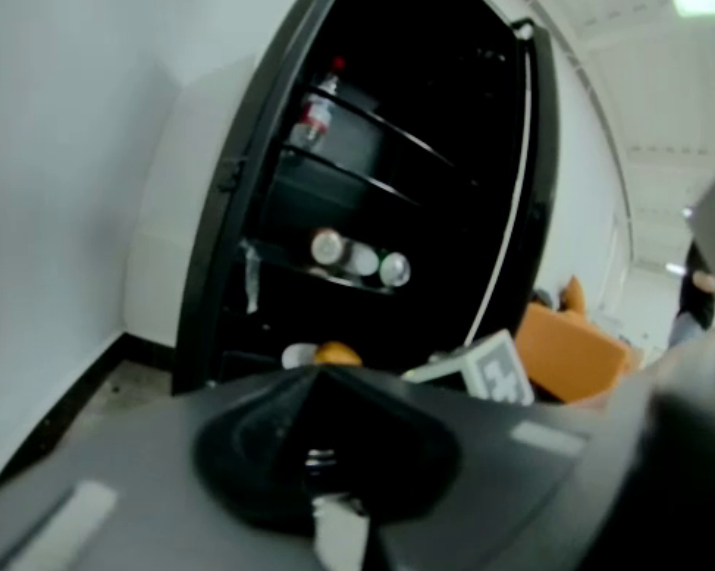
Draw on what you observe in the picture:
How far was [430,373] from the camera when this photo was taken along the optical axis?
0.497ft

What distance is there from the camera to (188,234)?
41.4 centimetres

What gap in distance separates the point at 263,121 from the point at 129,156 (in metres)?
0.41

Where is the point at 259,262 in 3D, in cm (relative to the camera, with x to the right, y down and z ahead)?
(-11.5, -2.6, 24.2)

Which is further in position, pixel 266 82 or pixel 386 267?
pixel 386 267

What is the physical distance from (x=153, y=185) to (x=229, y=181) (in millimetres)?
457

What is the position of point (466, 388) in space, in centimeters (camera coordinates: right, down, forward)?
(6.8, 6.4, 13.2)

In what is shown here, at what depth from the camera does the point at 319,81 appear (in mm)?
337

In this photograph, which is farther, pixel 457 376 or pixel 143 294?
pixel 143 294

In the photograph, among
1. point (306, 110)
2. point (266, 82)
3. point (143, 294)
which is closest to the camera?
point (266, 82)

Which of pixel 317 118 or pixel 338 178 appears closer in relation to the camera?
pixel 317 118

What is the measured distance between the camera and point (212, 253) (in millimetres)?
147

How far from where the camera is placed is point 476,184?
316 mm

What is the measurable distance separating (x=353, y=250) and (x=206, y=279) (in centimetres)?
25.1

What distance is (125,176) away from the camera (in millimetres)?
263

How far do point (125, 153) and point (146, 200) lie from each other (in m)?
0.13

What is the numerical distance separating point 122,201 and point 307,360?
51.0cm

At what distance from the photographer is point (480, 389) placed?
0.13 metres

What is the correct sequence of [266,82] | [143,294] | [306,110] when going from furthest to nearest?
[143,294]
[306,110]
[266,82]

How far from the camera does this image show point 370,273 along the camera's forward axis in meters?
0.40

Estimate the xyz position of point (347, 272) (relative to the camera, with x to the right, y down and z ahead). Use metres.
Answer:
(-0.017, -0.023, 0.383)

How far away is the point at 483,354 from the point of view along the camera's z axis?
0.14m

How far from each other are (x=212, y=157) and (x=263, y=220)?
0.22 metres
